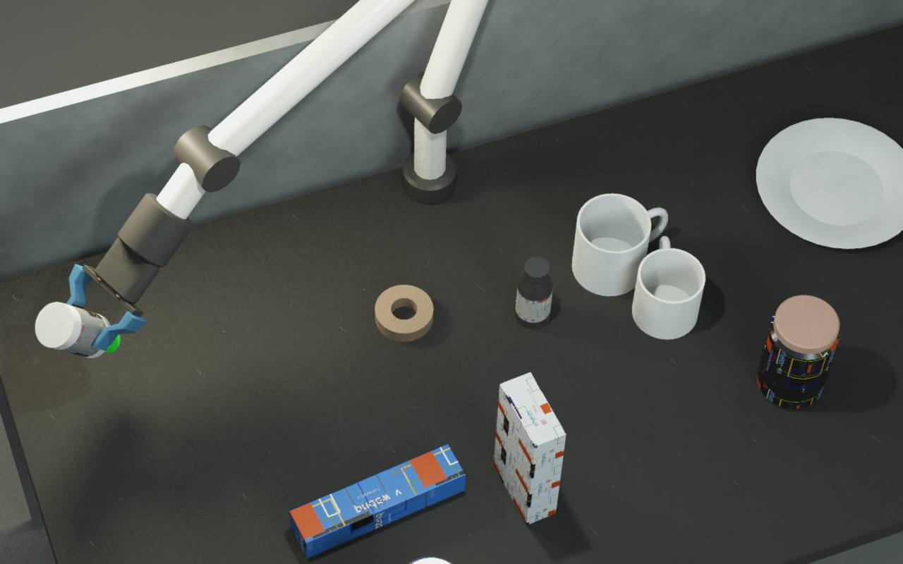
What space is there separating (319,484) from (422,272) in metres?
0.323

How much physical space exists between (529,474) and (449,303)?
0.333m

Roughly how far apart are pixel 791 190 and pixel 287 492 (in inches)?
30.10

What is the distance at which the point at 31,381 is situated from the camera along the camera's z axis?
2.514 meters

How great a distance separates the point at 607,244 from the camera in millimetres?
2642

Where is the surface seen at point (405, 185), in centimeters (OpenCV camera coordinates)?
(-5.8, -12.3, 267.2)

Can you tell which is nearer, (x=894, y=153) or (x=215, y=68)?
(x=215, y=68)

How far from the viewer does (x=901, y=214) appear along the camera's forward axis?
2.667m

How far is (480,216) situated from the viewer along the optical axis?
8.753ft

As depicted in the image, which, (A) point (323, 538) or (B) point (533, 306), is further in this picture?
(B) point (533, 306)

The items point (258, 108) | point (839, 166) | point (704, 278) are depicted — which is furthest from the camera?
point (839, 166)

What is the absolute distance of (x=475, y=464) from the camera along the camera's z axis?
2.463 metres

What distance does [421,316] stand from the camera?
8.387ft

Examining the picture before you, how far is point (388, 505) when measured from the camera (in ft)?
7.826

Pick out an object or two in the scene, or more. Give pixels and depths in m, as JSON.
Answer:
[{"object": "plate", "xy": [834, 182], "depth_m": 2.705}]

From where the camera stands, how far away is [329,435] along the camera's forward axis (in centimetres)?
248.1

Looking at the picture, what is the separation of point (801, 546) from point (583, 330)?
37.8 cm

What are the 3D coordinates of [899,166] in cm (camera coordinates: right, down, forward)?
(57.4, -14.9, 271.2)
